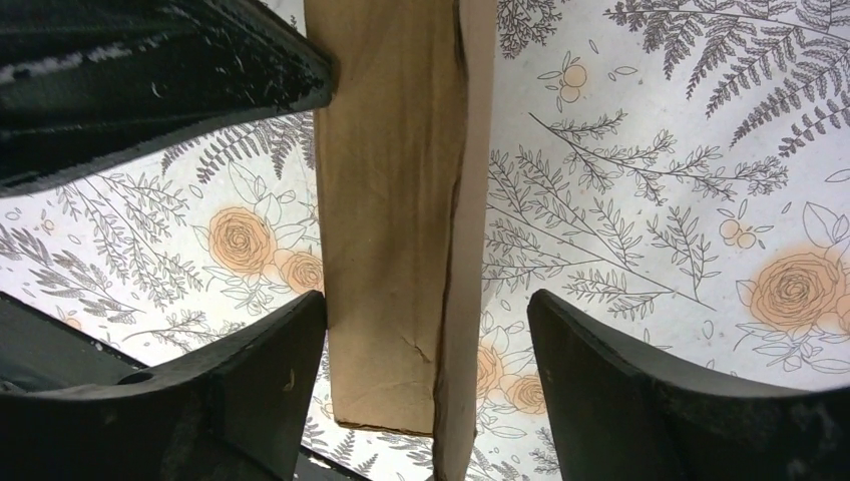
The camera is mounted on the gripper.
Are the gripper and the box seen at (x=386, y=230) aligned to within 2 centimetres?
No

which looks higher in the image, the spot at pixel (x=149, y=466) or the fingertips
The fingertips

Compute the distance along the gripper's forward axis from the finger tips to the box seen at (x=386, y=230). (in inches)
0.2 inches

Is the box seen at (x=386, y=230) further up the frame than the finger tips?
Yes

